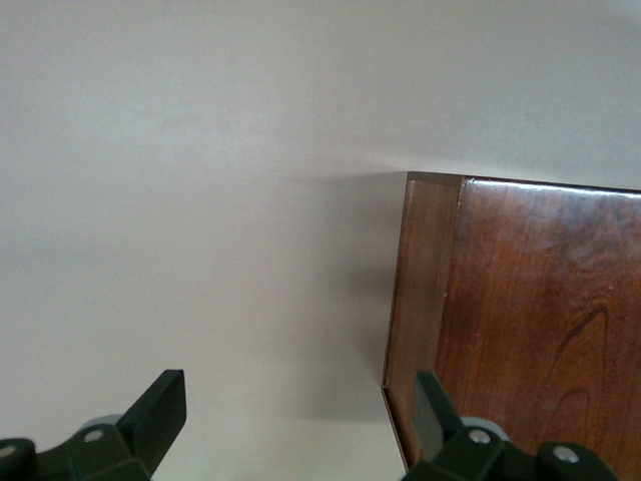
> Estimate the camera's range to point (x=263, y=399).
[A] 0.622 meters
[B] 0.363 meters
[A]
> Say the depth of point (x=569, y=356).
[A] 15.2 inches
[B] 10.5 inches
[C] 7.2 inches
[A]
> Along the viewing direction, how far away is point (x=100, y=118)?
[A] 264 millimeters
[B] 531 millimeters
[B]
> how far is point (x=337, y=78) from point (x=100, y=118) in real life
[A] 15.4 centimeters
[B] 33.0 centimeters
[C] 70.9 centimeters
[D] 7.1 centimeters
[B]
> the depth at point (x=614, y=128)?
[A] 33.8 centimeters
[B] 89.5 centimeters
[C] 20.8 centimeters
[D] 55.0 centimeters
[D]
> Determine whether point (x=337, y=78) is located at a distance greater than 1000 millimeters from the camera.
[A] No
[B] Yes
[A]
